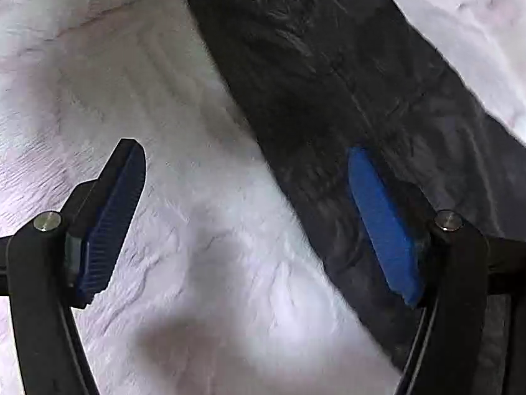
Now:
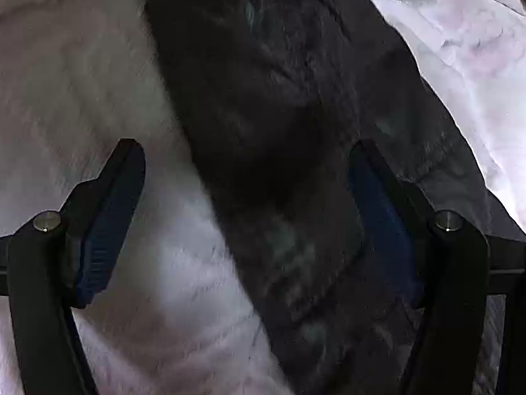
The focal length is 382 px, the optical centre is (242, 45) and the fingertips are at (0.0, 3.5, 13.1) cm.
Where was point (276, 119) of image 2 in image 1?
[287, 67]
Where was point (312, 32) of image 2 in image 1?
[307, 0]
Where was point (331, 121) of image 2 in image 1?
[331, 59]
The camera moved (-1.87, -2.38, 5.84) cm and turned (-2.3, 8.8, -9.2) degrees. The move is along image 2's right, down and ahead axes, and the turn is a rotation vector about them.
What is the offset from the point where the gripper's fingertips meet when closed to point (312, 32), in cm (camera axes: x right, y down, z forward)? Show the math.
Match in image 1: (307, 0)
Lens distortion: small
Corrected for the turn = (307, 0) rotated by (2.3, -8.8, 9.2) degrees = (256, -9)
Disparity in x = 256 - 312 = -56 px
Pixels from centre = 256 - 242 = 14 px
Depth = (focal length × move right - pixels from centre × move ahead) / disparity = (382 × (-1.87) - 14 × 5.84) / (-56) = (-714.34 - 81.76) / (-56) = -796.1 / (-56) = 14.2 cm
Right of the camera = (x - centre x) × depth / focal length = (312 - 242) × 14.2 / 382 = 2.6 cm
Down from the camera = (y - centre y) × depth / focal length = (32 - 45) × 14.2 / 382 = -0.5 cm
From the fingertips = (right, down, depth) - fingertips = (2.6, -0.5, 14.2) - (0.0, 3.5, 13.1) = (2.6, -4.0, 1.1) cm
Between the fingers? no
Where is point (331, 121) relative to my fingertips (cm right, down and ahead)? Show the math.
Match in image 1: (331, 59)
Lens distortion: small
Corrected for the turn = (331, 59) rotated by (2.3, -8.8, 9.2) degrees = (269, 53)
Disparity in y = 53 - 121 = -68 px
Pixels from centre = 53 - 45 = 8 px
Depth = (focal length × move down - pixels from centre × move ahead) / disparity = (382 × (-2.38) - 8 × 5.84) / (-68) = (-909.16 - 46.72) / (-68) = -955.88 / (-68) = 14.1 cm
Right of the camera = (x - centre x) × depth / focal length = (331 - 242) × 14.1 / 382 = 3.3 cm
Down from the camera = (y - centre y) × depth / focal length = (121 - 45) × 14.1 / 382 = 2.8 cm
From the fingertips = (right, down, depth) - fingertips = (3.3, 2.8, 14.1) - (0.0, 3.5, 13.1) = (3.3, -0.7, 1.0) cm
Between the fingers? maybe
